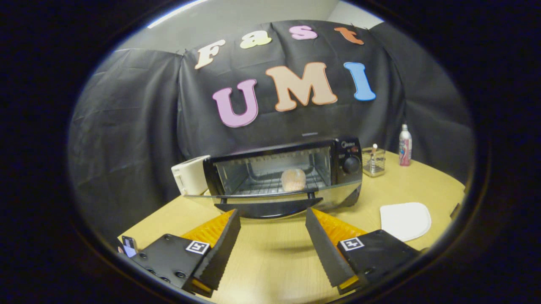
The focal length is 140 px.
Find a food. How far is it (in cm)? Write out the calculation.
Position in the image: (293, 176)
Edge pixels: (281, 180), (305, 178)
Size in pixels = √((305 - 281)² + (180 - 178)²) = 24 px
Real size ≈ 5.4 cm
Depth = focal length · real size / size in pixels = 140 · 5.4 / 24 = 31.5 cm
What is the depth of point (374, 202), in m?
0.282
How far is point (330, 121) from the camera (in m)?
0.678
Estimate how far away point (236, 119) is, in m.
0.760
